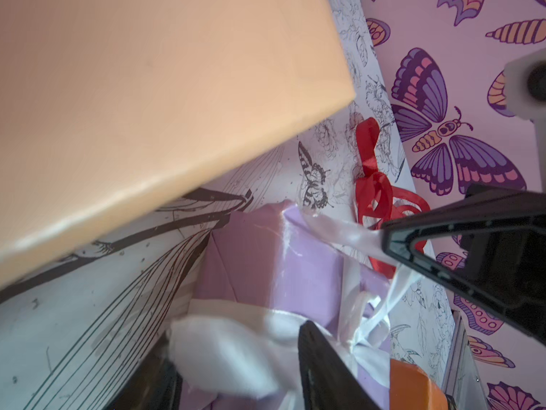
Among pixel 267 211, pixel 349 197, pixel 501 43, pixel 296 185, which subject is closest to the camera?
pixel 267 211

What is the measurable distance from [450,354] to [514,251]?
1.683 feet

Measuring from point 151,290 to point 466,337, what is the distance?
739 mm

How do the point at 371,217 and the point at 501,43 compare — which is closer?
the point at 371,217

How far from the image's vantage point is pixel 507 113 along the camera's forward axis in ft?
1.56

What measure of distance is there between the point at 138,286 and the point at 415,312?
0.46 metres

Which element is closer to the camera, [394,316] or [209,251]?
[209,251]

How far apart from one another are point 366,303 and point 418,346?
0.36 m

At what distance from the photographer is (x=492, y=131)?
0.49 m

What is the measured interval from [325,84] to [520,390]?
0.83 m

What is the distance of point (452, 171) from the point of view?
0.55 metres

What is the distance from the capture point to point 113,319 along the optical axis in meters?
0.13

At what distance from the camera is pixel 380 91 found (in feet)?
1.68

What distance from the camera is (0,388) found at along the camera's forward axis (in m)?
0.10

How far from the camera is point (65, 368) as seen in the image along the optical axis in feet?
0.37

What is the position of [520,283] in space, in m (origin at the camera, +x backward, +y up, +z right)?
(-0.143, -0.037, 0.126)

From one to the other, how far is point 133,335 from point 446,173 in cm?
62.4

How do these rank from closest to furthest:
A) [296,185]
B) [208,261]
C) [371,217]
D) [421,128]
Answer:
1. [208,261]
2. [296,185]
3. [371,217]
4. [421,128]

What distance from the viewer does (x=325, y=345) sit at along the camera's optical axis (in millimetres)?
84

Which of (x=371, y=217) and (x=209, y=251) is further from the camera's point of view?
(x=371, y=217)

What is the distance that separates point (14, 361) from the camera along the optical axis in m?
0.10

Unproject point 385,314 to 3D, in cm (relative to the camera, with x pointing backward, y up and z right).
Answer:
(-16.0, -6.3, 6.7)

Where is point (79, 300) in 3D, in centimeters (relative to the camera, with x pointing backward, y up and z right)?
(-12.1, -4.8, -10.5)
